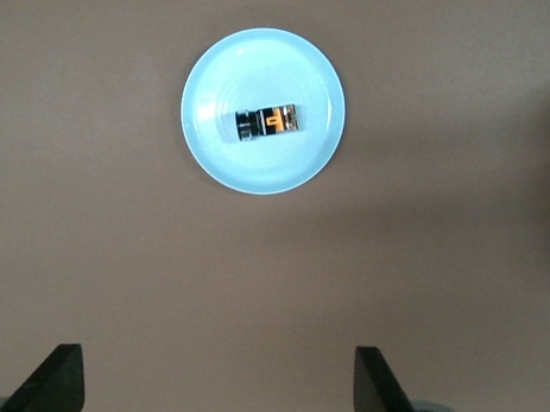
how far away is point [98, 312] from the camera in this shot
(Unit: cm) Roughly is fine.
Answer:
57 cm from the camera.
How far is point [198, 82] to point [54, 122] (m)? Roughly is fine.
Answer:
About 0.18 m.
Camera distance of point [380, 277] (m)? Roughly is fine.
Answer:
The camera is 0.58 m from point [380, 277].
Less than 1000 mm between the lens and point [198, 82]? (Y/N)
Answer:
Y
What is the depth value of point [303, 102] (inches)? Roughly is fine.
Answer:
I'd estimate 21 in.
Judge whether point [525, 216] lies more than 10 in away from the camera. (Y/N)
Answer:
Y
